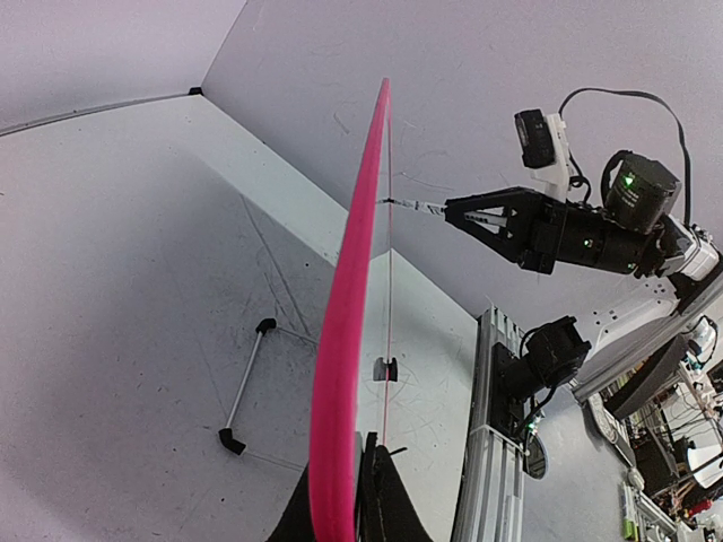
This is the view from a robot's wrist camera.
| horizontal and vertical end effector correction for the pink strip located at (340, 344) | left 0.2 cm, up 5.0 cm |
